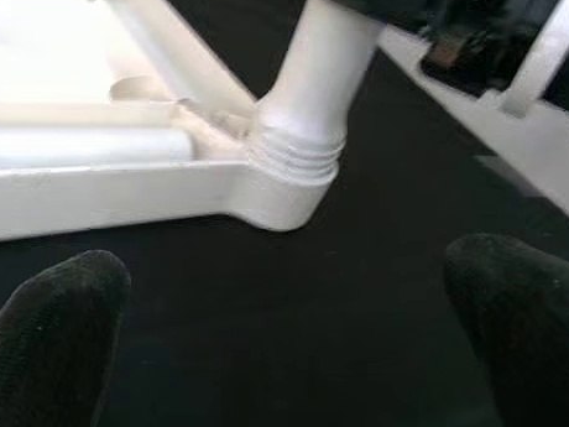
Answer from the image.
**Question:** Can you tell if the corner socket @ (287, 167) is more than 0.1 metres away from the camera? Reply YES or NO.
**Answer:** YES.

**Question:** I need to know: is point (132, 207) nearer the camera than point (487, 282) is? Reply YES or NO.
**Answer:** NO.

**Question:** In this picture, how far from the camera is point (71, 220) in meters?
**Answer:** 0.210

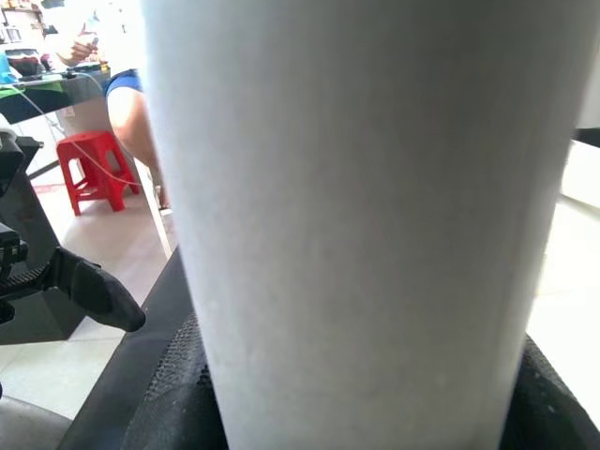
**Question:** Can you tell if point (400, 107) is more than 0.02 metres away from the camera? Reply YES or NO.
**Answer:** YES.

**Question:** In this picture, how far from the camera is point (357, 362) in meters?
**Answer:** 0.055

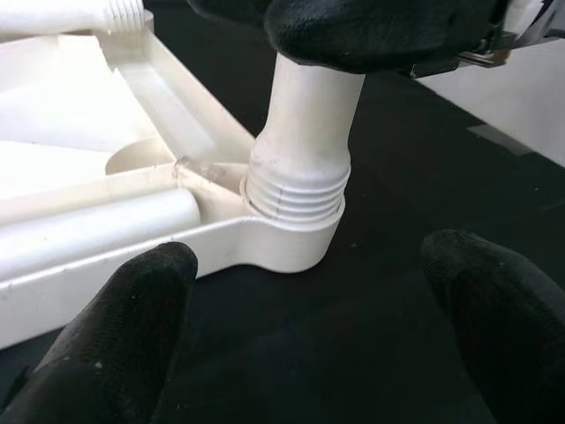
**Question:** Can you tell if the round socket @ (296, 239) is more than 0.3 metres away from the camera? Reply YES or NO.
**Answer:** NO.

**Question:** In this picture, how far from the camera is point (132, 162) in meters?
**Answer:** 0.193

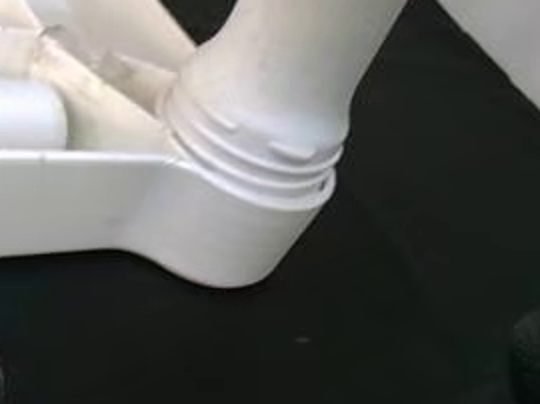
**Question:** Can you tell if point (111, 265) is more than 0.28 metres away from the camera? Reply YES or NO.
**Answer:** NO.

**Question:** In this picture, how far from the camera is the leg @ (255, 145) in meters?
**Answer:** 0.208

